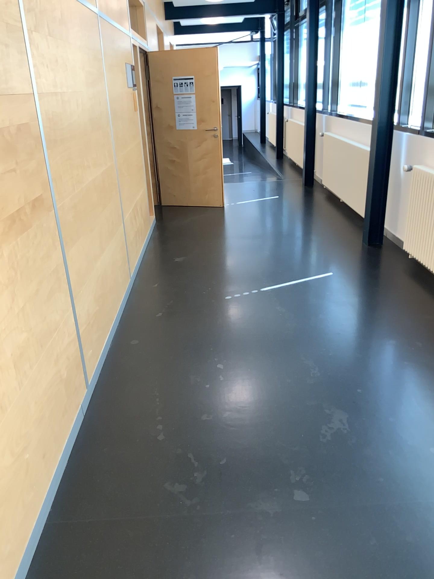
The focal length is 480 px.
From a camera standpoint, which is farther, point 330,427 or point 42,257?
point 330,427

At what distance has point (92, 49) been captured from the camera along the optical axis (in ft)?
10.1

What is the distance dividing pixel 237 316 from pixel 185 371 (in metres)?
0.77

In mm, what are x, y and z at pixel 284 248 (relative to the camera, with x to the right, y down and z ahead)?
(692, -346, 4824)

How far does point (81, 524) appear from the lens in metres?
1.86

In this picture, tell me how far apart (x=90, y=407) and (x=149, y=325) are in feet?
3.14

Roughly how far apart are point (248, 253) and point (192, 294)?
107 cm

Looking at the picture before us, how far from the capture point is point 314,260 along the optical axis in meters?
4.50

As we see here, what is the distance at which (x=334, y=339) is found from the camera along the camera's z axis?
310 centimetres

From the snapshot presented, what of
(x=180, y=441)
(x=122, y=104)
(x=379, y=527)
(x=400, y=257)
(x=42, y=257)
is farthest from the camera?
(x=400, y=257)

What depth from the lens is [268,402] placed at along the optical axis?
252cm

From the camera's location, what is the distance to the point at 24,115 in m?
1.83

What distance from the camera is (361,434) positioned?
2.25 m

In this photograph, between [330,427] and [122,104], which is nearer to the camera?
[330,427]

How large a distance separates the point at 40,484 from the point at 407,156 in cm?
398

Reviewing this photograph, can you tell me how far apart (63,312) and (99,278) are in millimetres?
791

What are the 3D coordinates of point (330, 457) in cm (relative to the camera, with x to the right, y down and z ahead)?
(51, 77, 213)

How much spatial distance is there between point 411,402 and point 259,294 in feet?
5.29

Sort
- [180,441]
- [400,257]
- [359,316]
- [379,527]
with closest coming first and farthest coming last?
[379,527], [180,441], [359,316], [400,257]

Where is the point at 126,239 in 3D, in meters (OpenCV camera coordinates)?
(-0.74, -0.36, 3.97)

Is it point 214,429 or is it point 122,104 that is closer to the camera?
point 214,429

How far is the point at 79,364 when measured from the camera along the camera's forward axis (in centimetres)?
242

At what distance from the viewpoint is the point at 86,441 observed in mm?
2291
